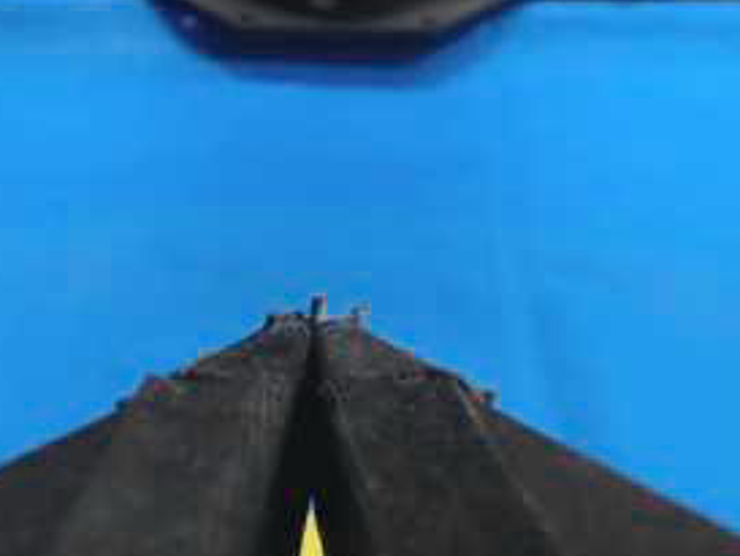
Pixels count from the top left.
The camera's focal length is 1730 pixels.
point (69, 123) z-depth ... 71.0 centimetres
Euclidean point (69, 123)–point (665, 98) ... 25.4 centimetres
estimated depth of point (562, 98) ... 74.5 centimetres
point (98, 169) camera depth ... 68.1 centimetres
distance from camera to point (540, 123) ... 72.5 centimetres
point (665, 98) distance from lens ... 74.8 centimetres
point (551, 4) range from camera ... 82.2 centimetres
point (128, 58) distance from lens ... 76.3 centimetres
